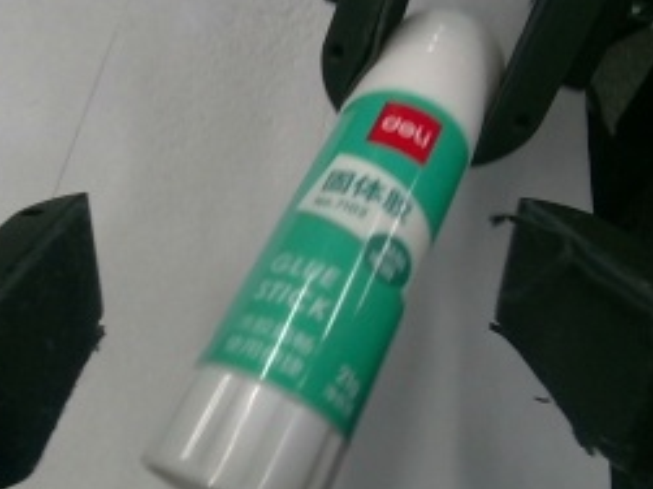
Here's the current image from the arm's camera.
The real-world width of the green label at (336,269) is close to 2 centimeters.
The camera sees the green label at (336,269) at a depth of 8 centimeters.
